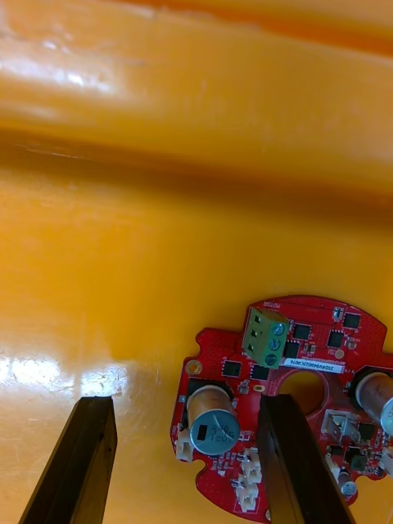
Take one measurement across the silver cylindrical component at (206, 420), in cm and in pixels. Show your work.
Physical span ≈ 1.5 cm
Opposite edges: (188, 423), (236, 417)
Apparent span = √((236 - 188)² + (423 - 417)²) = 48 px
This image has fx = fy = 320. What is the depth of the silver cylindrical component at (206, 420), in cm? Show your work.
Distance from the camera = focal length · physical span / apparent span = 320 · 1.5 / 48 = 10.0 cm
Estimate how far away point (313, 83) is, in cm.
9.8
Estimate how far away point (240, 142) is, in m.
0.10
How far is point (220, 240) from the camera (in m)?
0.11
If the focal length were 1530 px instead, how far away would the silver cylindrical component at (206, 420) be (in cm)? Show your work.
Distance from the camera = focal length · physical span / apparent span = 1530 · 1.5 / 48 = 47.8 cm
